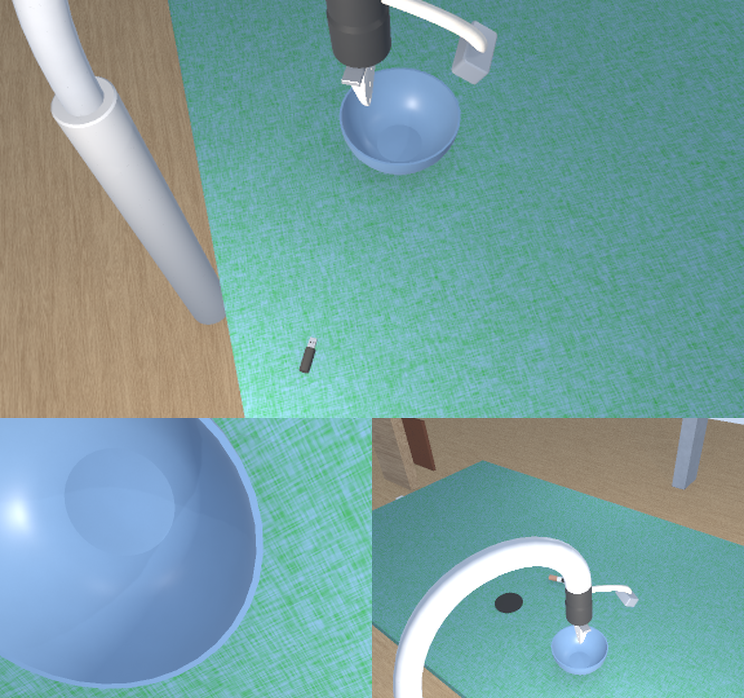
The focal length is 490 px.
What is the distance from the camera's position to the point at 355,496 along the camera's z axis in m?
0.259

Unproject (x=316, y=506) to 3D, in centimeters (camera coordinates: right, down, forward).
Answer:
(7.1, -2.8, 26.3)

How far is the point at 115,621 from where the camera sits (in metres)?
0.275

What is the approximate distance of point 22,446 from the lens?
251mm

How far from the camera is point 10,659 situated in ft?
0.798

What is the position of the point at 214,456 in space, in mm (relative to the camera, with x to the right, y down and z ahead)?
(13, -47, 232)

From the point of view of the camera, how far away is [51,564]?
0.279 meters

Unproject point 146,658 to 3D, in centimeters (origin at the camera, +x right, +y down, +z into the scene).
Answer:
(-2.0, 5.2, 25.5)

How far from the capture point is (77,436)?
0.257m

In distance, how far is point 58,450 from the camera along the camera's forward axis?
261mm

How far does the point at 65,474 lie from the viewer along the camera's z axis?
0.268m

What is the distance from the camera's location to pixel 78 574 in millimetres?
283
